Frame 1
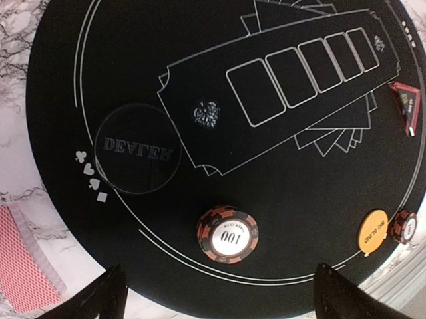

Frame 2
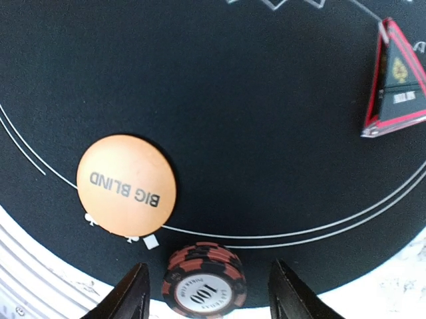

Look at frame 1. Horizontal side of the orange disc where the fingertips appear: left
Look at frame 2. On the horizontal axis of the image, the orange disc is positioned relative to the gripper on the left.
